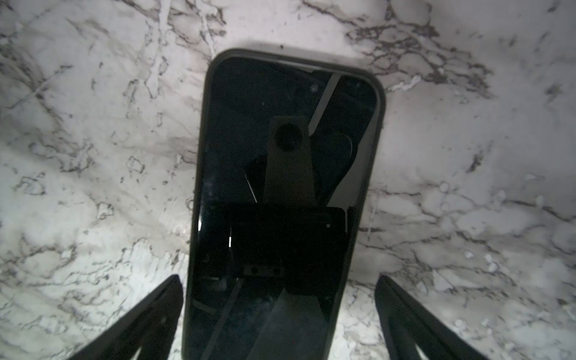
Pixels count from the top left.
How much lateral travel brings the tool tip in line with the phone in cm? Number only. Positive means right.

0.7

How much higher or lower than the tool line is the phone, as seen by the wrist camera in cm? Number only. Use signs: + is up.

3.7

